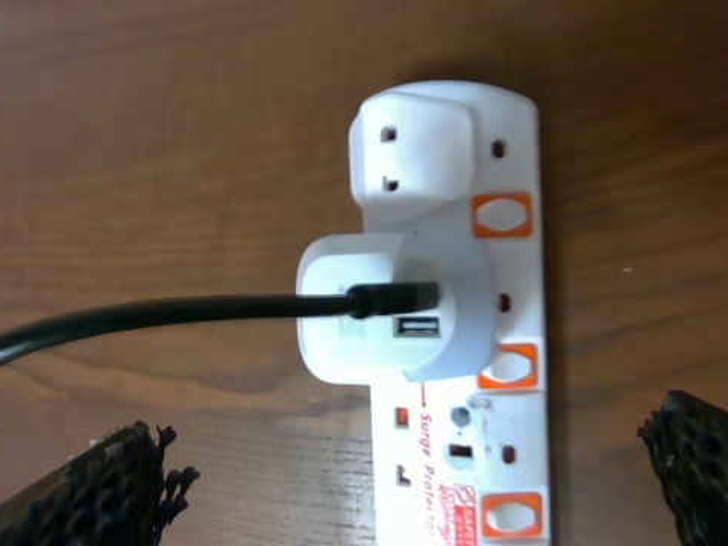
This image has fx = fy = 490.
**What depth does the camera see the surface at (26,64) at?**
30.1 cm

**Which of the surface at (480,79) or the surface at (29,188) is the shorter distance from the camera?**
The surface at (480,79)

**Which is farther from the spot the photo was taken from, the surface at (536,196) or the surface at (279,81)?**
The surface at (279,81)

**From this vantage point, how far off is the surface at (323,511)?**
23.2 cm

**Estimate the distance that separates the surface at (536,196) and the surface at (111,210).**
22.7 cm

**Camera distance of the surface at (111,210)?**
27.8 cm

